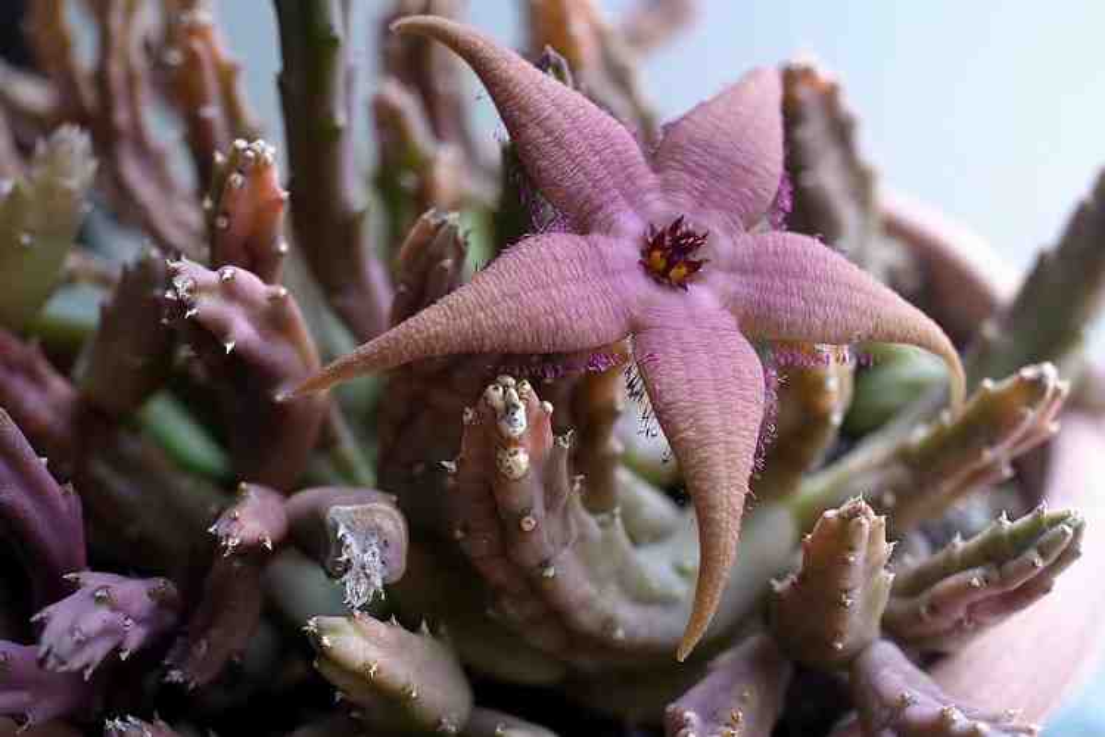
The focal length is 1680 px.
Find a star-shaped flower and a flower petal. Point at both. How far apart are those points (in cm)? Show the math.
Star-shaped flower: pixel (656, 276), depth ~ 20.0 cm
Flower petal: pixel (510, 310), depth ~ 18.6 cm
Gap across the image ~ 1.8 cm
Depth gap = 20.0 - 18.6 = 1.4 cm
Total distance = sqrt(gap across the image**2 + depth gap**2) = sqrt(1.8**2 + 1.4**2) = 2.3 cm
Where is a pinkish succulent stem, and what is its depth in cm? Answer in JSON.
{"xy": [943, 453], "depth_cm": 25.4}
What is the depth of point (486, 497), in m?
0.205
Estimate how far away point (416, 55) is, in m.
0.339
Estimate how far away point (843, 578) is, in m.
0.211
